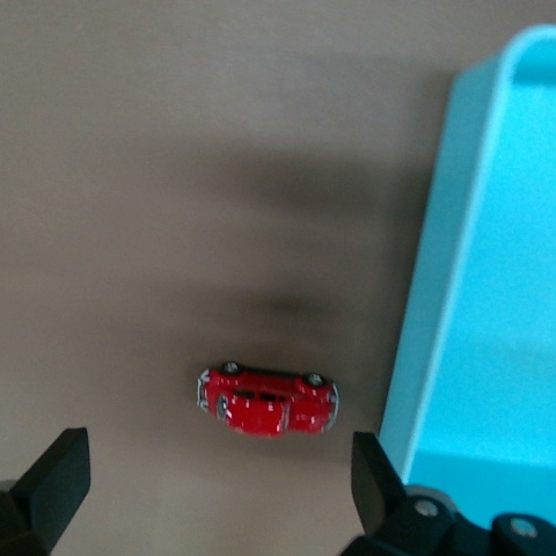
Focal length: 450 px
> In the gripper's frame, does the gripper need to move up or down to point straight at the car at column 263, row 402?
It's down.
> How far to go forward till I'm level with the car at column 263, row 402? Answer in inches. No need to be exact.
It's 7 in.
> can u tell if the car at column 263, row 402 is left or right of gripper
Going by the photo, right.
